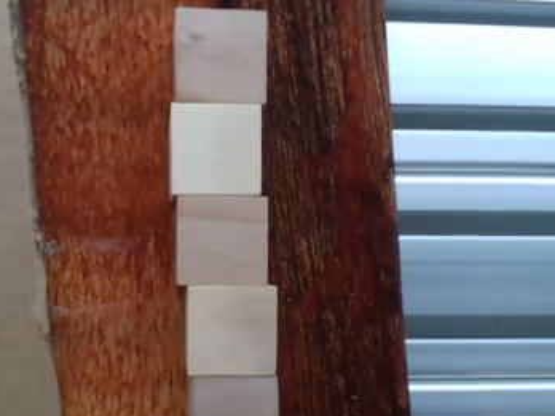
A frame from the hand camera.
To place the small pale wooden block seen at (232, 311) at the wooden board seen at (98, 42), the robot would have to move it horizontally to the left in the image.
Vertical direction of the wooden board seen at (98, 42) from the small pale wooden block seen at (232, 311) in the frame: up
